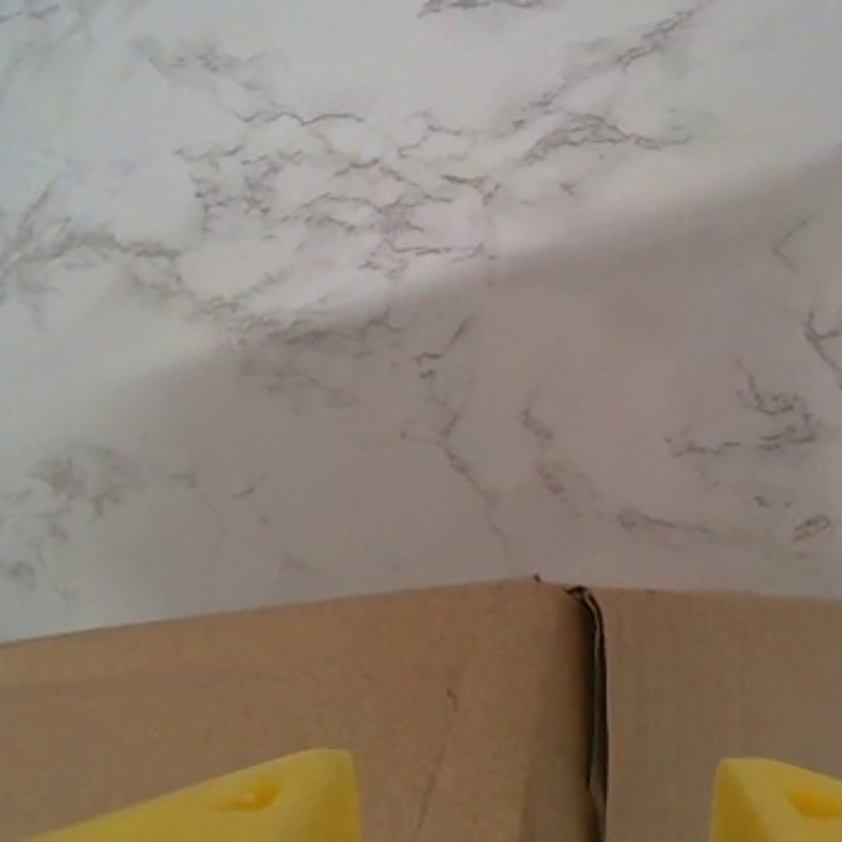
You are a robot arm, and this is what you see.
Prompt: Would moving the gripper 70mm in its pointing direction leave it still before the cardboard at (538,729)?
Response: no

